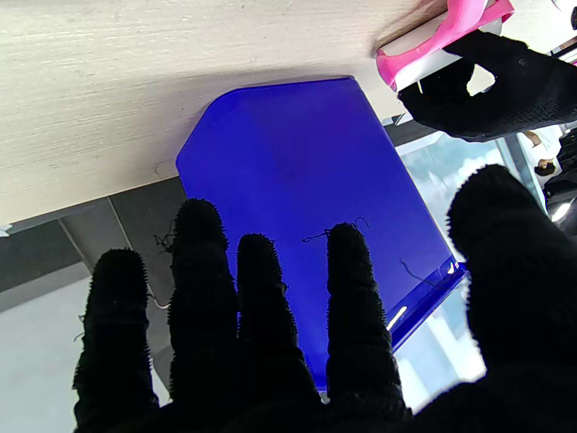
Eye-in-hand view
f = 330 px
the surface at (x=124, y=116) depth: 24.7 centimeters
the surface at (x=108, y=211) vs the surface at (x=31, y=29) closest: the surface at (x=31, y=29)
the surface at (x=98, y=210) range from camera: 47.5 centimeters
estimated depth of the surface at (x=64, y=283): 43.1 centimeters
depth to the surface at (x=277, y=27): 22.3 centimeters
